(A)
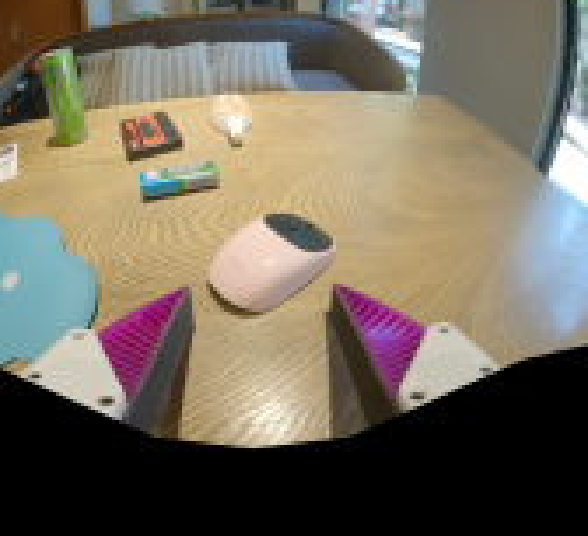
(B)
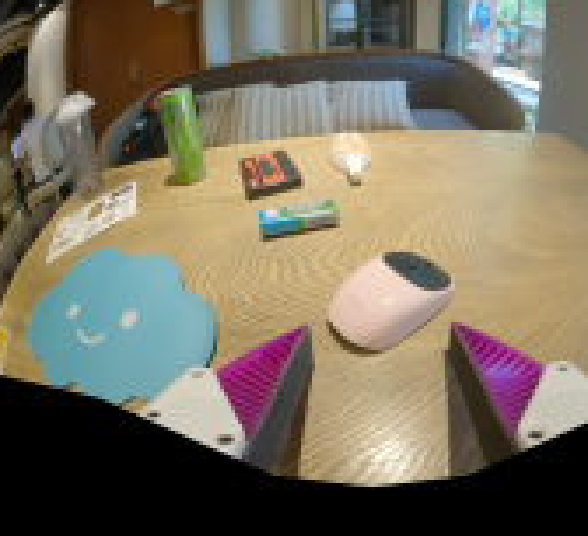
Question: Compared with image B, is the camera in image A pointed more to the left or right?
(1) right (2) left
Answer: 1

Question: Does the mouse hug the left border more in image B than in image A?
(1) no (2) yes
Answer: 1

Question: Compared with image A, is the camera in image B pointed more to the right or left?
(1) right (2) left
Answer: 2

